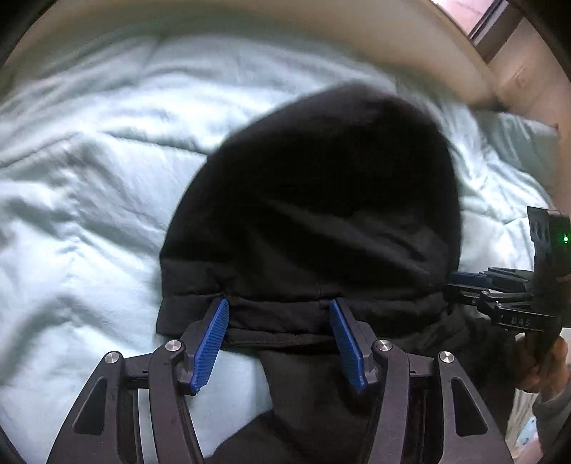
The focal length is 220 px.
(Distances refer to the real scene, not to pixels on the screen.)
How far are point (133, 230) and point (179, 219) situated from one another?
0.090 ft

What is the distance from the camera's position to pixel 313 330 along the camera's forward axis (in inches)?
4.41

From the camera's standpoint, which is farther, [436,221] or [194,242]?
[436,221]

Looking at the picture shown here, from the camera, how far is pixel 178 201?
11.3cm

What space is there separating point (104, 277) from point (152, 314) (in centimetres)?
3.3

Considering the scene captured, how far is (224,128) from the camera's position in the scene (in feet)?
0.522

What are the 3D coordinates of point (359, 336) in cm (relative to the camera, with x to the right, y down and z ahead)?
(3.1, 4.3, 8.1)

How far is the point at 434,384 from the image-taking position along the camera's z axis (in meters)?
0.050

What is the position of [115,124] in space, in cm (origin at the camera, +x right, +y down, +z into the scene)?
(-12.7, -8.4, 11.6)

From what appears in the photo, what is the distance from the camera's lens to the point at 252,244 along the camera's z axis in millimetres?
119

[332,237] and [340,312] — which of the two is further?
[332,237]

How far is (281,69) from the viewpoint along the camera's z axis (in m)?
0.222

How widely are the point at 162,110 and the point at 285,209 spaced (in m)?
0.135

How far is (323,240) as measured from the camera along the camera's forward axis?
12.2 cm

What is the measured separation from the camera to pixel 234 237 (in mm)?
117

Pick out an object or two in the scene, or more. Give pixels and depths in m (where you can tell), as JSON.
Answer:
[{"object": "pale mint quilted bed cover", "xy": [88, 185]}, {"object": "bulky black padded garment", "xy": [314, 214], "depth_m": 0.123}]

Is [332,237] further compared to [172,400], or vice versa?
[332,237]

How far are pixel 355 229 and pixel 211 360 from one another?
0.341 feet
